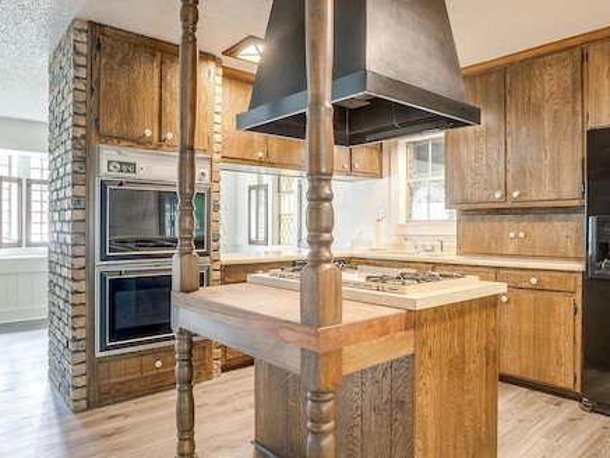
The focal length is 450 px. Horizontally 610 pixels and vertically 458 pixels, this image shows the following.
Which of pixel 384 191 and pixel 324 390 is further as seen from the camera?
pixel 384 191

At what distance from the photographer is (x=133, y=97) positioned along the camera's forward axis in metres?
3.21

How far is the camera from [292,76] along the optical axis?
216 centimetres

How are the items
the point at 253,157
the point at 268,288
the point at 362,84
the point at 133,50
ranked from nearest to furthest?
1. the point at 362,84
2. the point at 268,288
3. the point at 133,50
4. the point at 253,157

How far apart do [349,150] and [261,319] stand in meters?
3.29

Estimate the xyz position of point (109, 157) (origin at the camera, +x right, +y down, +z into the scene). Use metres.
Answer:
(-1.25, -0.47, 3.09)

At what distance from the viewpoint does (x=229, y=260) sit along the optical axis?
3687 mm

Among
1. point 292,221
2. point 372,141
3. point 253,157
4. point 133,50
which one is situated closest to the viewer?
point 372,141

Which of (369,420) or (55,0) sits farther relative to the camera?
(55,0)

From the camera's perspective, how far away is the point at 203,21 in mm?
2977

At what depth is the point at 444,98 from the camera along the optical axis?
1.90 metres

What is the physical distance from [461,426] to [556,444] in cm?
98

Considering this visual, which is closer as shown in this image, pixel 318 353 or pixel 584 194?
pixel 318 353

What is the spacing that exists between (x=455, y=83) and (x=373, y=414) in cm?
152

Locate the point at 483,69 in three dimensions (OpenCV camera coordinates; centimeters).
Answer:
(148, -132, 359)

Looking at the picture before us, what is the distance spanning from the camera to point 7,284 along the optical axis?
5.82 meters

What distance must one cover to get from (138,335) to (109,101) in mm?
1574

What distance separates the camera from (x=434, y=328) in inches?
65.1

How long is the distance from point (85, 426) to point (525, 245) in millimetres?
3329

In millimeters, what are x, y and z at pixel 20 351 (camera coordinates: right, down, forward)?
(-2642, 1149, 4554)

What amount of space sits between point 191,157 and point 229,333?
0.87 m

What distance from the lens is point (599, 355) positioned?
265cm

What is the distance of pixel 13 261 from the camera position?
19.1ft
